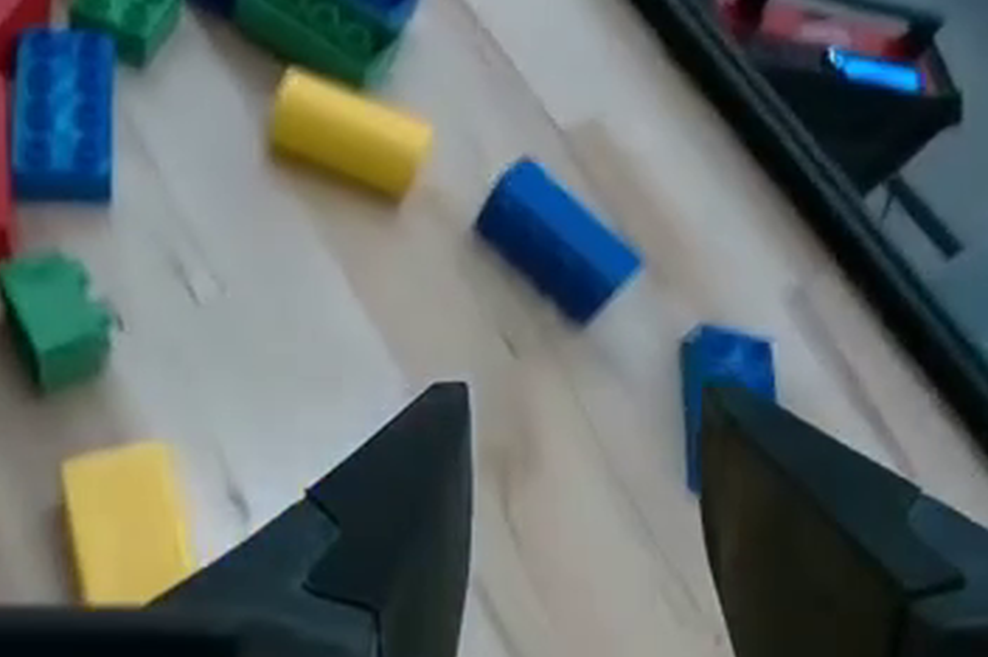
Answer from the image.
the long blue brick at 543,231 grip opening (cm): 3.7
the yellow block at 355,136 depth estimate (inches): 13.9
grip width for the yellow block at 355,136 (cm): 3.1
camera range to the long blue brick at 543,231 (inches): 14.0
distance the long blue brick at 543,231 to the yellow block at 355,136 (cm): 8.1
